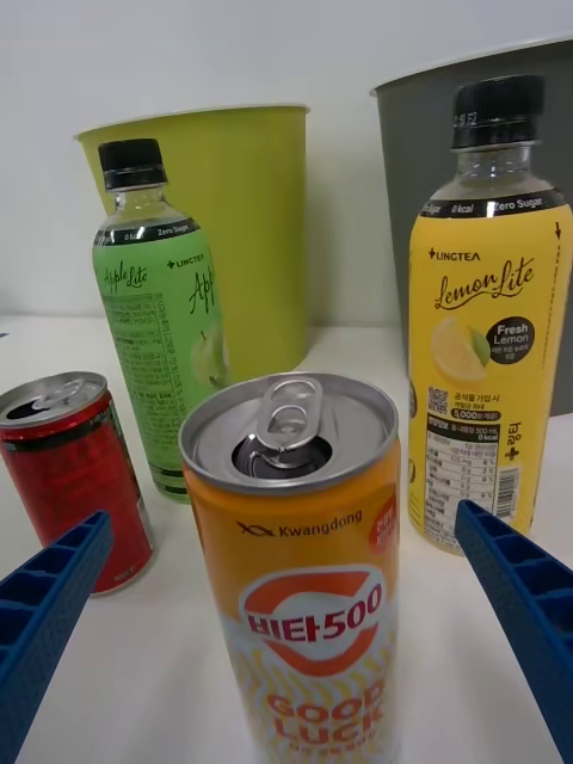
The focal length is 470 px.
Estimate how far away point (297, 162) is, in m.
0.399
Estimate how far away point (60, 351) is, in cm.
59.3
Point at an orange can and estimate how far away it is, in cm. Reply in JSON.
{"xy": [299, 561], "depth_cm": 9.7}
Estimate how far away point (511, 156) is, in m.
0.172
